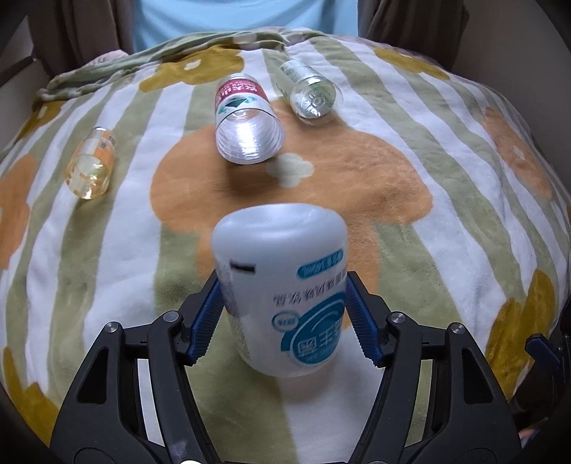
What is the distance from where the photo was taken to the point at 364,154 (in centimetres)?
20.5

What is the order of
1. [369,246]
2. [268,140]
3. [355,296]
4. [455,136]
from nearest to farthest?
[355,296] → [369,246] → [268,140] → [455,136]

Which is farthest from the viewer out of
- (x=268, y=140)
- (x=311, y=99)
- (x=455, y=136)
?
(x=455, y=136)

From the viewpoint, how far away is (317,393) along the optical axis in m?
0.094

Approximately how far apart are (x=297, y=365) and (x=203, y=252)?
0.094 m

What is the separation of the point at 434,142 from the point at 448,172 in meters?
0.068

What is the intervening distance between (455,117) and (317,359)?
474mm

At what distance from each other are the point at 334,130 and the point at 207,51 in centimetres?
41.4

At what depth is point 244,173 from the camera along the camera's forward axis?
18.0cm

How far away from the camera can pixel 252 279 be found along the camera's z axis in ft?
0.251

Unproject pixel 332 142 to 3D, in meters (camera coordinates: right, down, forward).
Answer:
(0.049, -0.082, 0.214)

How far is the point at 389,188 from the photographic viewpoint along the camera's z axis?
178 millimetres

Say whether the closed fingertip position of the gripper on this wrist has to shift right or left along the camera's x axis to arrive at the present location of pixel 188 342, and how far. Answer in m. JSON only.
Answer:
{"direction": "left", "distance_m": 0.033}

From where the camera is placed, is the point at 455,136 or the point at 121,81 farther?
the point at 121,81

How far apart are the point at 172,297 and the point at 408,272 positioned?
158mm

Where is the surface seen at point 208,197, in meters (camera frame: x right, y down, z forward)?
(-0.059, -0.020, 0.165)

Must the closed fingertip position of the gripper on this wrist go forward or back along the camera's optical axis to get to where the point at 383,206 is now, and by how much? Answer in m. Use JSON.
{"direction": "forward", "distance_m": 0.034}

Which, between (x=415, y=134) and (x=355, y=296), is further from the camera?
(x=415, y=134)

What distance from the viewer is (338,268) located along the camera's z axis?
84 mm

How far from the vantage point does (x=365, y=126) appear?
0.797ft

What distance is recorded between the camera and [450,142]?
0.249 m

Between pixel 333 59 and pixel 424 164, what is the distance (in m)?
0.340

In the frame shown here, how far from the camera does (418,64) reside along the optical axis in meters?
0.403

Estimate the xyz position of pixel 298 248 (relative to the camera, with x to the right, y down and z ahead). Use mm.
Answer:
(5, 9, 75)

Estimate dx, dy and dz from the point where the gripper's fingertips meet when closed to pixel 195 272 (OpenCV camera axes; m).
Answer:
(-0.058, -0.002, 0.003)

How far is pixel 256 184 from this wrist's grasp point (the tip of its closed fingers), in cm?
8.1

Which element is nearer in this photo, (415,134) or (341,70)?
(415,134)
